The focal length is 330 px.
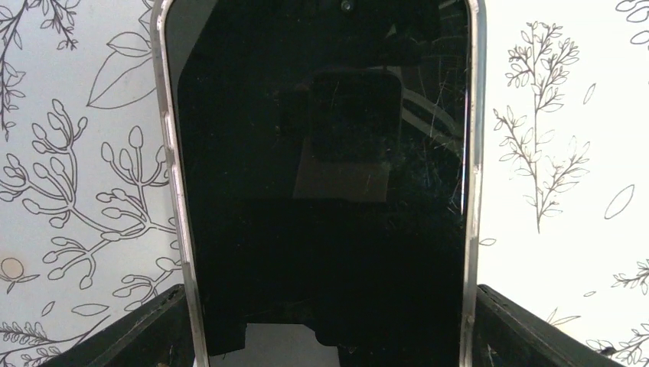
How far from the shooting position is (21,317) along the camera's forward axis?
10.3 cm

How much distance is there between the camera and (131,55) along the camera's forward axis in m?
0.09

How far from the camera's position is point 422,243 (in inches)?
3.33

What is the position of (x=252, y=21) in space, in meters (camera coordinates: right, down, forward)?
(-0.017, -0.038, 0.078)

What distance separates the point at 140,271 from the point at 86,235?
1.9 centimetres

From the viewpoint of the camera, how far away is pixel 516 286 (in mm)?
96

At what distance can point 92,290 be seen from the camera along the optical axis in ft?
0.33

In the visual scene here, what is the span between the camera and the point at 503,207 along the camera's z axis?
92mm

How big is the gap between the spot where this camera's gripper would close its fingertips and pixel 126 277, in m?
0.06

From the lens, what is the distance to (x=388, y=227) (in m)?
0.08

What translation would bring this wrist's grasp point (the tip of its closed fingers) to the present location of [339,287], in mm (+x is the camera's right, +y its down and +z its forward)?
(2, -7, -9)

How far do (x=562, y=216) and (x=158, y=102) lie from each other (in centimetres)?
11.6

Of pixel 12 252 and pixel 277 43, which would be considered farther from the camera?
pixel 12 252

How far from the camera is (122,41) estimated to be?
0.286ft

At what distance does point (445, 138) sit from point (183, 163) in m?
0.07

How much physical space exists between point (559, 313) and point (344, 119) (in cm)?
8.6

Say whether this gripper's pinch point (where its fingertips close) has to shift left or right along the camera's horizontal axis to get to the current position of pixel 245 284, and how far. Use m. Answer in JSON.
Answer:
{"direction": "left", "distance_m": 0.023}

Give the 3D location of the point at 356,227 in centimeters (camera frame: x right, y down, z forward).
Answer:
(0.8, 1.1, 8.4)

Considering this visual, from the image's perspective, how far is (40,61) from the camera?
0.09 meters

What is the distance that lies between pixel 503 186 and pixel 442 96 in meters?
0.03

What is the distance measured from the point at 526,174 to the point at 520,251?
22 mm

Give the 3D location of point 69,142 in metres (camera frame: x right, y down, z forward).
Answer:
(-0.072, -0.011, 0.092)
